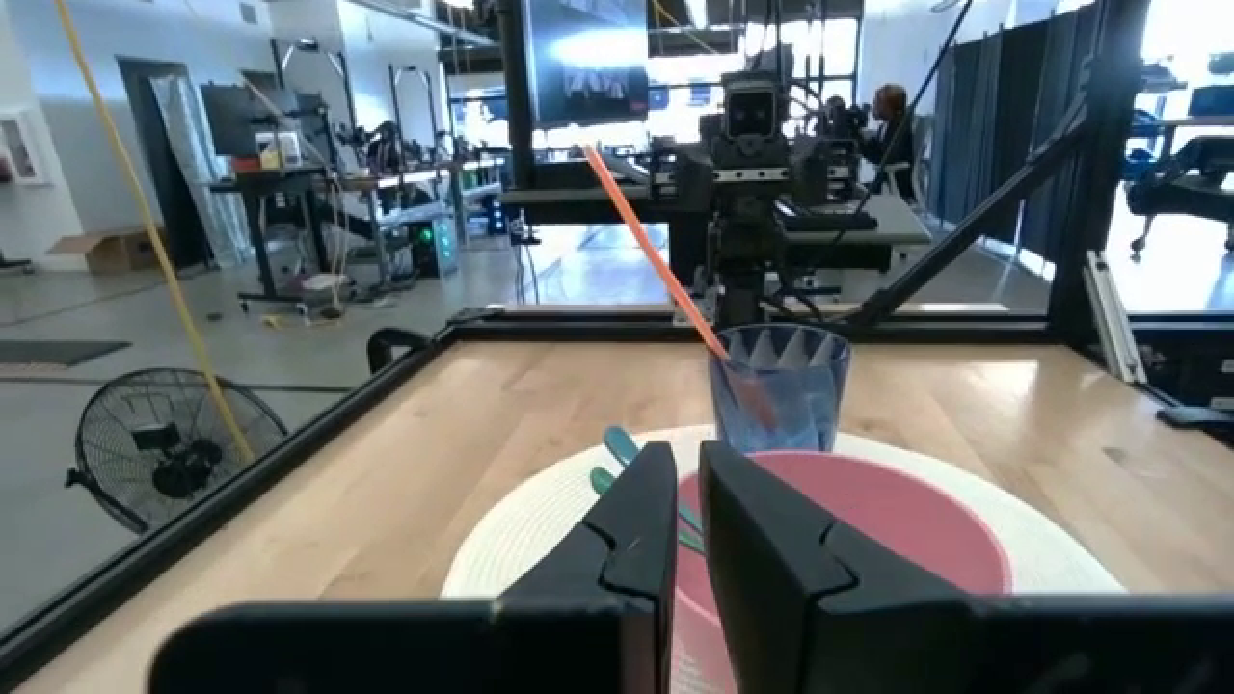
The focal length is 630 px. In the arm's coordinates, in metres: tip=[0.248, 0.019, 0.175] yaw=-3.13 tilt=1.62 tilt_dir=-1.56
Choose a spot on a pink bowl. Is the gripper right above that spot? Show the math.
Pink bowl: pixel (884, 502)
Spot straight below the gripper: below the image
Offset right in the image: about 0.117 m
Offset up in the image: about 0.180 m
Image right, in the arm's axes = (cos(yaw), sin(yaw)) = (cos(-3.13), sin(-3.13)) = (-1.000, -0.012)
Image up, in the arm's axes = (-sin(yaw), cos(yaw)) = (0.012, -1.000)
Move = offset right * image right + offset up * image up = 0.117 * (-1.000, -0.012) + 0.180 * (0.012, -1.000) = (-0.115, -0.181) m
Goal = tip + move = (0.248, 0.019) + (-0.115, -0.181) = (0.133, -0.162) m
Length of the move = sqrt((-0.115)^2 + (-0.181)^2) = 0.214 m
Lined up (within 0.02 m)? 0.214 >= 0.02, so no
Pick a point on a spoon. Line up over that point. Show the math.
Spoon: pixel (619, 442)
Spot straight below the gripper: below the image
Offset right in the image: about -0.015 m
Offset up in the image: about 0.181 m
Image right, in the arm's axes = (cos(yaw), sin(yaw)) = (cos(-3.13), sin(-3.13)) = (-1.000, -0.012)
Image up, in the arm's axes = (-sin(yaw), cos(yaw)) = (0.012, -1.000)
Move = offset right * image right + offset up * image up = -0.015 * (-1.000, -0.012) + 0.181 * (0.012, -1.000) = (0.017, -0.181) m
Goal = tip + move = (0.248, 0.019) + (0.017, -0.181) = (0.265, -0.162) m
Length of the move = sqrt(0.017^2 + (-0.181)^2) = 0.182 m
Already lined up (within 0.02 m)? 0.182 >= 0.02, so no
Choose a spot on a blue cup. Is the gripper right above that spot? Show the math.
Blue cup: pixel (781, 374)
Spot straight below the gripper: below the image
Offset right in the image: about 0.078 m
Offset up in the image: about 0.237 m
Image right, in the arm's axes = (cos(yaw), sin(yaw)) = (cos(-3.13), sin(-3.13)) = (-1.000, -0.012)
Image up, in the arm's axes = (-sin(yaw), cos(yaw)) = (0.012, -1.000)
Move = offset right * image right + offset up * image up = 0.078 * (-1.000, -0.012) + 0.237 * (0.012, -1.000) = (-0.075, -0.238) m
Goal = tip + move = (0.248, 0.019) + (-0.075, -0.238) = (0.173, -0.219) m
Length of the move = sqrt((-0.075)^2 + (-0.238)^2) = 0.250 m
Lined up (within 0.02 m)? 0.250 >= 0.02, so no
